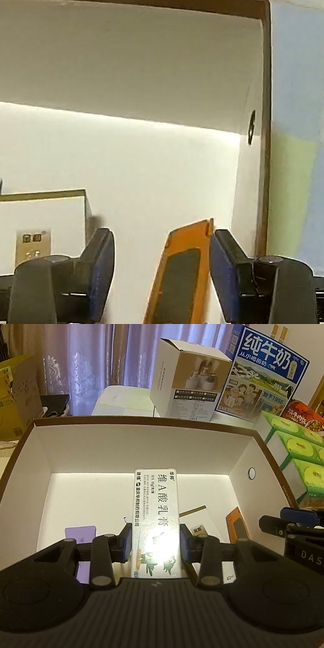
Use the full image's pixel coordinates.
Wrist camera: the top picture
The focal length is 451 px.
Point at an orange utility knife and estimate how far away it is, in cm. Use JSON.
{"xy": [178, 294], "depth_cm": 23.8}
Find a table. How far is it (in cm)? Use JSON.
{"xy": [319, 138], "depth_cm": 32.8}
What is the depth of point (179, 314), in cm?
22.9
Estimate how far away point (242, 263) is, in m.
0.10
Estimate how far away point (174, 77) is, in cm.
29.5
